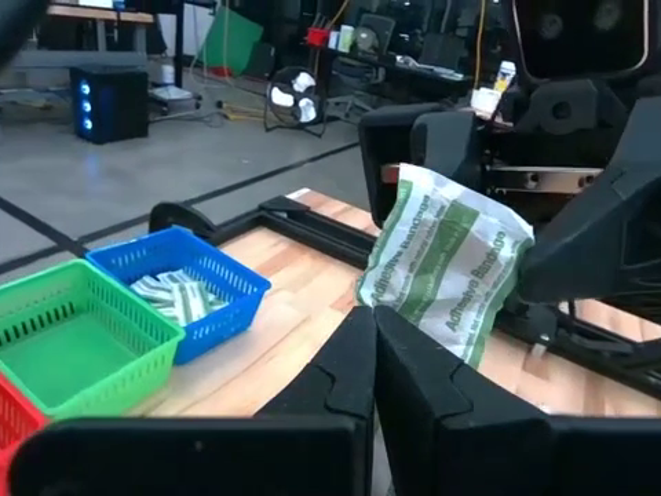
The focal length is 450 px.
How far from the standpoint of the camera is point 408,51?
455.4 cm

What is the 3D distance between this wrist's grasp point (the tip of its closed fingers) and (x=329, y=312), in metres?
0.412

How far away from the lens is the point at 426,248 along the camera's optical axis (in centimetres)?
10.3

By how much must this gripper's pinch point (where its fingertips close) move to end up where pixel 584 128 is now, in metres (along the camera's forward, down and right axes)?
(0.056, -0.065, 0.084)

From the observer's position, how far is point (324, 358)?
0.076 m

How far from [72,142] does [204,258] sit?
331.5 centimetres

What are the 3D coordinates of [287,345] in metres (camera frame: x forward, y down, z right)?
(0.457, 0.099, -0.044)

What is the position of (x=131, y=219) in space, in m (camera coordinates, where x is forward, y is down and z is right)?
(2.388, -0.151, -1.065)

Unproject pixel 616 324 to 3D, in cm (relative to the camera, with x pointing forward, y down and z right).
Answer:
(59.6, 10.4, 38.7)

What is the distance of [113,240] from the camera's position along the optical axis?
218.0 centimetres

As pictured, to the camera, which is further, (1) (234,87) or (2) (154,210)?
(1) (234,87)

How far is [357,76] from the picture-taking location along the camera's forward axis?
5047mm

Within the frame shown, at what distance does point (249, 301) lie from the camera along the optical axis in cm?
43.2

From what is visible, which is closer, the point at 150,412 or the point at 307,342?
the point at 150,412

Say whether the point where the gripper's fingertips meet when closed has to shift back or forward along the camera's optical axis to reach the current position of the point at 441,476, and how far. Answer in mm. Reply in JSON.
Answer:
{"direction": "back", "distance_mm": 50}

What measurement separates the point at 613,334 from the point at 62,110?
407.8 centimetres

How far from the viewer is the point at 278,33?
5343mm

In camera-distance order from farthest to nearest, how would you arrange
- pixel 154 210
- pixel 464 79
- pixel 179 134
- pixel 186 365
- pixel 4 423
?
pixel 464 79, pixel 179 134, pixel 154 210, pixel 186 365, pixel 4 423

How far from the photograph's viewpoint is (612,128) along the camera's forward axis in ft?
0.528

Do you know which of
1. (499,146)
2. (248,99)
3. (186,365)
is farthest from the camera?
(248,99)

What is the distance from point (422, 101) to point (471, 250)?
191.30 inches

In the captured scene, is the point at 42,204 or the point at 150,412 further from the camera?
the point at 42,204

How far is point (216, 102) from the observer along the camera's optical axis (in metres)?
4.809

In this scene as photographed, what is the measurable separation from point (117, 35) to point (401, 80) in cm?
272.4

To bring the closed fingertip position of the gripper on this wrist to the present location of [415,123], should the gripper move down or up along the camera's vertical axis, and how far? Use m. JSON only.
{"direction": "up", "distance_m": 0.072}

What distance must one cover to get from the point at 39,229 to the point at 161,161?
1177mm

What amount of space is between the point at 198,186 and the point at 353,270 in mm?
2523
